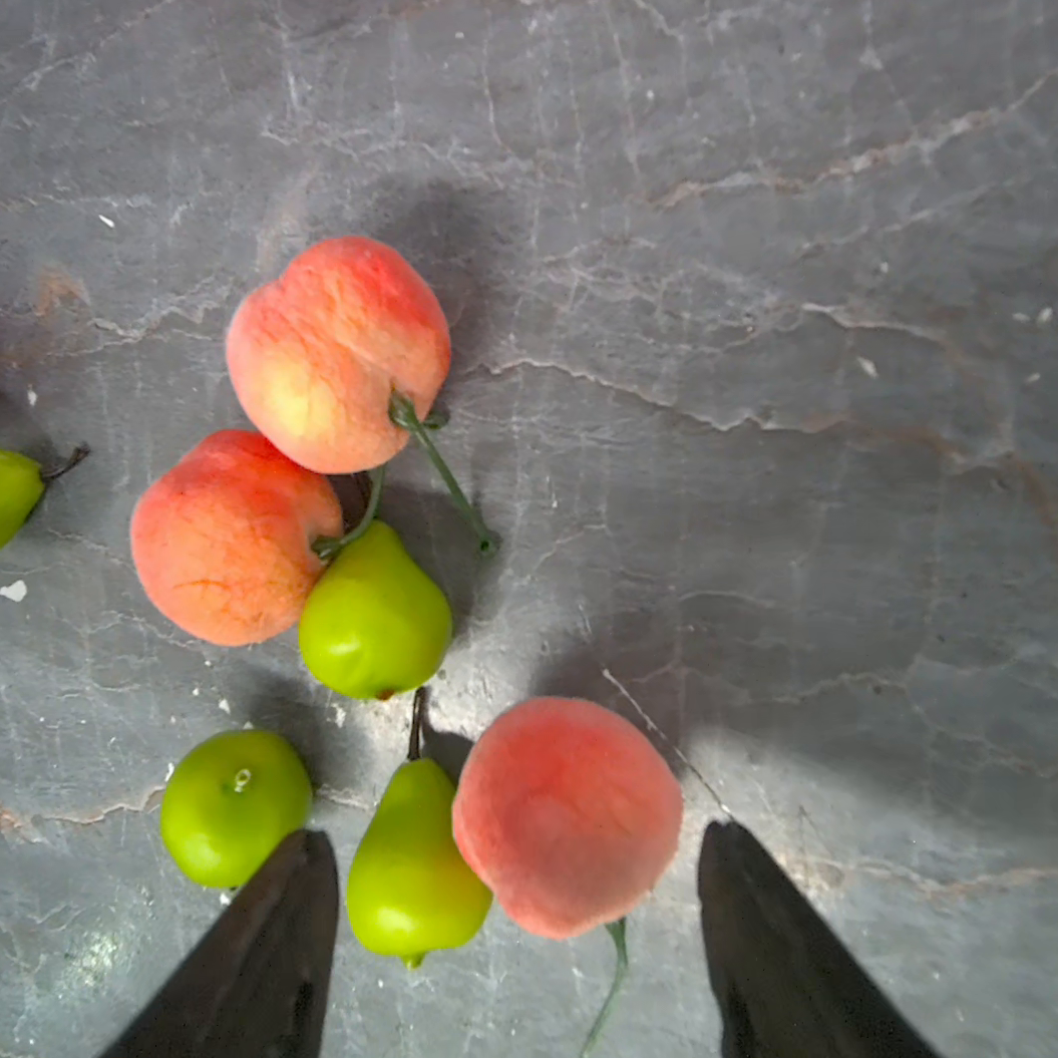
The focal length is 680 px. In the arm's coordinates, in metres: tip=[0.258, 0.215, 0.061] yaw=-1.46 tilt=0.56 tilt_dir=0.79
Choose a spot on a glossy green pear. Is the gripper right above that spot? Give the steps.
Glossy green pear: pixel (412, 862)
Going straight down, the gripper lands at: (547, 799)
Gap right in the image ~ -0.031 m
Gap up in the image ~ -0.023 m
Image right, in the arm's axes = (cos(yaw), sin(yaw)) = (cos(-1.46), sin(-1.46)) = (0.111, -0.994)
Image up, in the arm's axes = (-sin(yaw), cos(yaw)) = (0.994, 0.111)
Move = gap right * image right + gap up * image up = -0.031 * (0.111, -0.994) + (-0.023) * (0.994, 0.111) = (-0.026, 0.028) m
Target = tip + move = (0.258, 0.215) + (-0.026, 0.028) = (0.232, 0.243) m
Distance to move = sqrt((-0.026)**2 + 0.028**2) = 0.038 m
Lined up (within 0.02 m)? 0.038 >= 0.02, so no
